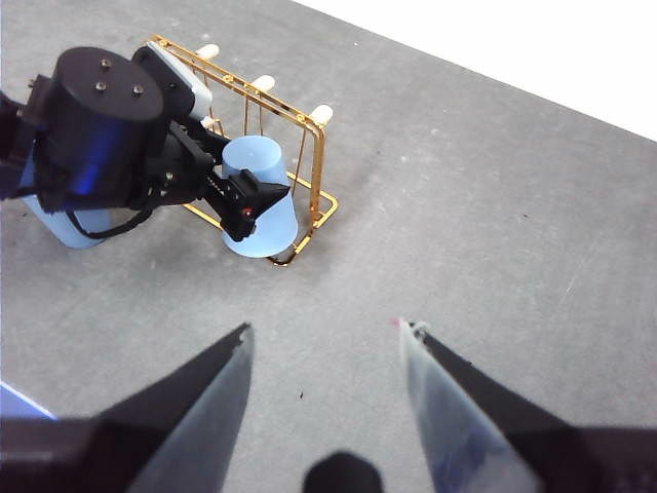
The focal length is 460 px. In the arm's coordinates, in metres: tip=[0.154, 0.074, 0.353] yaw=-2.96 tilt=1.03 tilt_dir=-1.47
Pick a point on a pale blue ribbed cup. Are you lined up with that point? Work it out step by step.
Pale blue ribbed cup: at (254, 153)
Where the gripper would land, going straight down: below the image
Error right in the image ~ -0.051 m
Error up in the image ~ 0.255 m
Image right, in the arm's axes = (cos(yaw), sin(yaw)) = (cos(-2.96), sin(-2.96)) = (-0.984, -0.181)
Image up, in the arm's axes = (-sin(yaw), cos(yaw)) = (0.181, -0.984)
Move = error right * image right + error up * image up = -0.051 * (-0.984, -0.181) + 0.255 * (0.181, -0.984) = (0.096, -0.242) m
Target = tip + move = (0.154, 0.074) + (0.096, -0.242) = (0.250, -0.168) m
Length of the move = sqrt(0.096**2 + (-0.242)**2) = 0.260 m
Lined up (within 0.02 m)? 0.260 >= 0.02, so no
